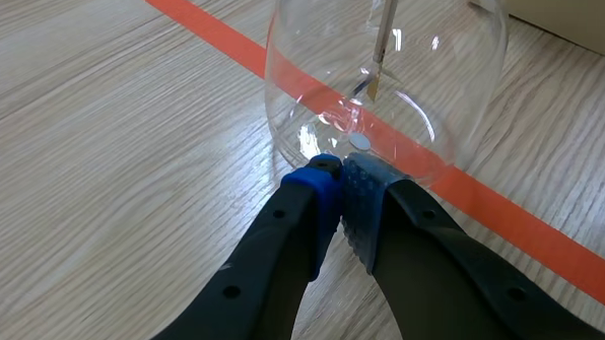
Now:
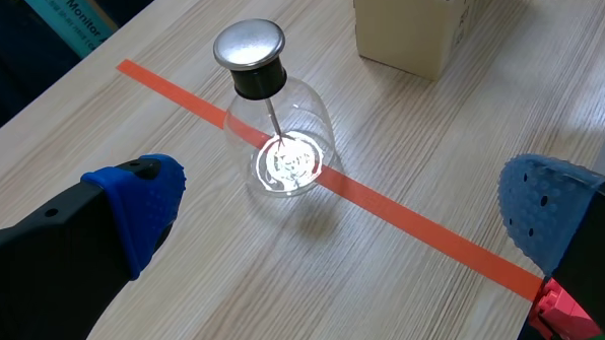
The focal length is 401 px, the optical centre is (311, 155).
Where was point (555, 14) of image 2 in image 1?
out of view
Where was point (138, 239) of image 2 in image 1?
on the gripper
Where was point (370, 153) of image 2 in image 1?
[517, 147]
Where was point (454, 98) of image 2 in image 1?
out of view
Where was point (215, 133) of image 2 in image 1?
[221, 63]
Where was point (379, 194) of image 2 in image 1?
[549, 226]
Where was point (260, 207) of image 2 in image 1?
hidden
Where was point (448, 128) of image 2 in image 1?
out of view
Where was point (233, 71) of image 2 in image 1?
out of view
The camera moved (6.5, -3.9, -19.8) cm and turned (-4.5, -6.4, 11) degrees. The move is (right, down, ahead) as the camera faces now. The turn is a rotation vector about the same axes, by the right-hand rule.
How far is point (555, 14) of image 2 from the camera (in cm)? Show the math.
Same point in image 1: out of view, so can't triangulate
Estimated depth ≈ 44.0 cm
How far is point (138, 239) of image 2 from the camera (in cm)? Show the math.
Same point in image 1: it moves with the camera, so can't triangulate
Estimated depth ≈ 9.4 cm
